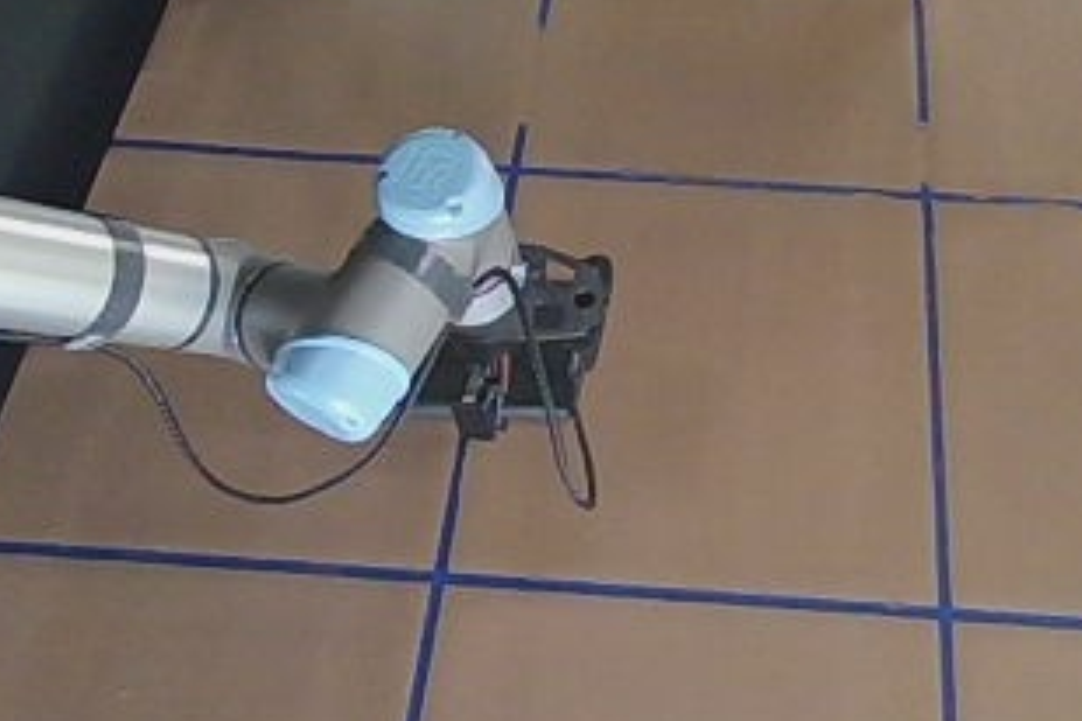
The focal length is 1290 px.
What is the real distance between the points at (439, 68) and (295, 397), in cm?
62.8
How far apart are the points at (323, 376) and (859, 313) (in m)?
0.55
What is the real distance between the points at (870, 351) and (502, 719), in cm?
43.4
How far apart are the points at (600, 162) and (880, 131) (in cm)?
28.0
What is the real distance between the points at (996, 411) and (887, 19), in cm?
46.3
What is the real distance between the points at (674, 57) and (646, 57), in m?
0.03
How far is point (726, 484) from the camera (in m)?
1.07
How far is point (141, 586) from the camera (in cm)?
102.2
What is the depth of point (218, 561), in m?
1.03
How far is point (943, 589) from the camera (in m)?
1.02
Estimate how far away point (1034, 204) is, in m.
1.23
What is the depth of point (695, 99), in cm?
130.9
